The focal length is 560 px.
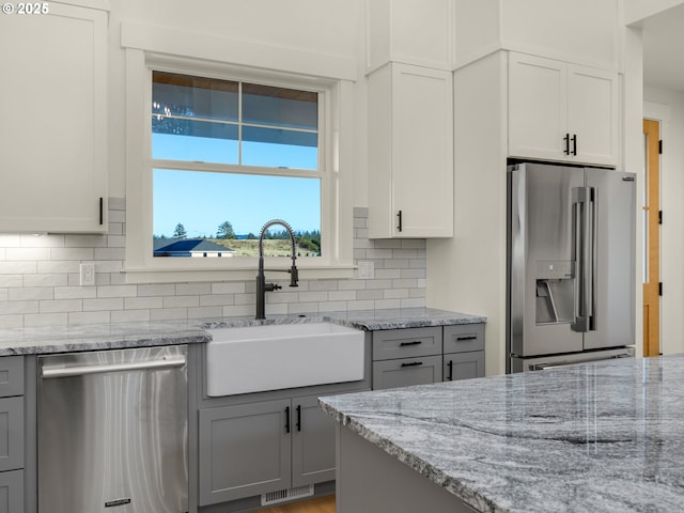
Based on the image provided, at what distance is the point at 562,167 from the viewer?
3229mm

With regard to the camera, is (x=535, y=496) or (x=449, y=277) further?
(x=449, y=277)

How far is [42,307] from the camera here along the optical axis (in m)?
2.88

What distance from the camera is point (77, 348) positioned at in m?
2.36

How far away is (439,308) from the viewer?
377cm

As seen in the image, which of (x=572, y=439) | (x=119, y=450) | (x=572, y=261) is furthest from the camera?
(x=572, y=261)

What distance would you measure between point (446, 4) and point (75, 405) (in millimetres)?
3188

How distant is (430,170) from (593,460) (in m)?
2.71

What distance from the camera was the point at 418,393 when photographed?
1521 mm

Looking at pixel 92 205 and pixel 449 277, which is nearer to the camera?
pixel 92 205

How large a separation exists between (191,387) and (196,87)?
5.98 feet

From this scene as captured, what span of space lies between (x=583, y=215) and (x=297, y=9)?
2180 millimetres

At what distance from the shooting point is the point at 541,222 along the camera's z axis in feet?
10.4

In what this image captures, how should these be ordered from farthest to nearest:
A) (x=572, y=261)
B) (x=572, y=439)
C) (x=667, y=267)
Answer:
(x=667, y=267) → (x=572, y=261) → (x=572, y=439)

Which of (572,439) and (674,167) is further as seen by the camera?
(674,167)

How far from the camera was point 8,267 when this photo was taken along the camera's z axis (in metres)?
2.82

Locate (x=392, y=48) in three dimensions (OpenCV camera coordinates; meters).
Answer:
(0.32, -1.30, 3.47)

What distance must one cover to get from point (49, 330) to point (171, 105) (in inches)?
57.7

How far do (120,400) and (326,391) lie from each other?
101cm

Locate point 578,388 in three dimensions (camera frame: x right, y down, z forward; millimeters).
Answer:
(667, 372, 1568)

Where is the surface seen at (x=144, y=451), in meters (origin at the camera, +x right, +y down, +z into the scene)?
(-0.89, 0.88, 2.52)

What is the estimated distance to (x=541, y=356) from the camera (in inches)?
126

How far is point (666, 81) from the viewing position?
4.77 meters
